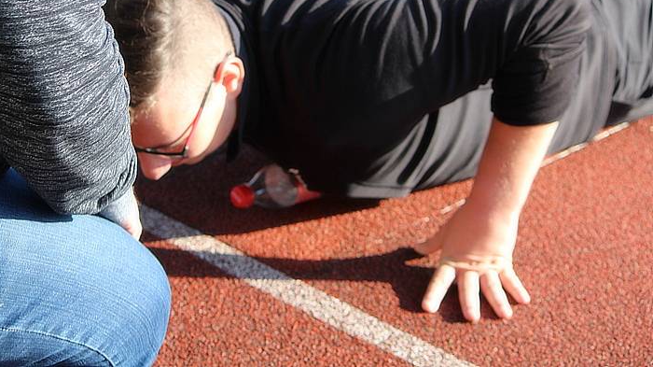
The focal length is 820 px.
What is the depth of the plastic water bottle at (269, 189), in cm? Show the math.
Edge pixels: (229, 195), (320, 194)
Actual size ≈ 29.2 cm
Size in the image = √((320 - 229)² + (195 - 194)²) = 91 px
Depth = focal length × actual size / size in the image = 820 × 29.2 / 91 = 263.1 cm
